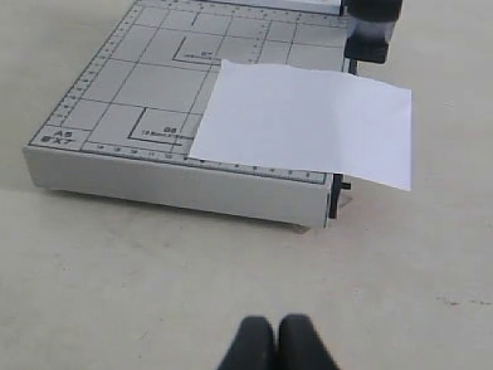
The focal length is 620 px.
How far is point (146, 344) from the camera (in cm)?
30.7
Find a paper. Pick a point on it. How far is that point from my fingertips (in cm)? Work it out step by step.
Where the fingertips would meet: at (277, 362), depth ≈ 12.1 cm
Paper: at (273, 116), depth ≈ 38.5 cm
Ahead = object depth − fingertip depth = 38.5 − 12.1 = 26.4 cm
Right of the fingertips ≈ -0.2 cm
Down from the fingertips ≈ -7.7 cm
Distance = √(ahead² + right² + down²) = √(26.4² + (-0.2)² + (-7.7)²) = 27.5 cm
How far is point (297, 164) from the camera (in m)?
0.351
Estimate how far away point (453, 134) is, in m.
0.441
